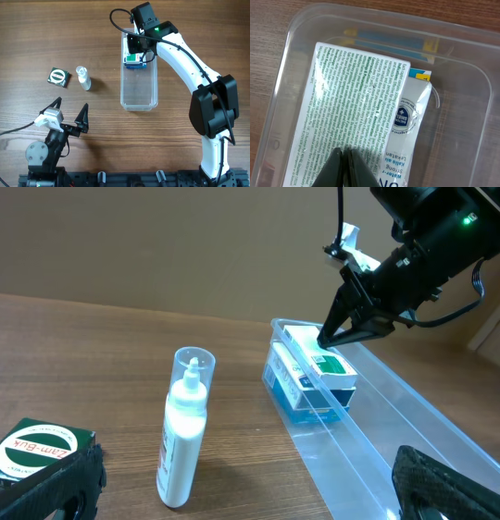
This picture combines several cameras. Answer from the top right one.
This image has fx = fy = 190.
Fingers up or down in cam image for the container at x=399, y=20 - up
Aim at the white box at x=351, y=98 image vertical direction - up
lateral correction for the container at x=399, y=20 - right by 51 mm
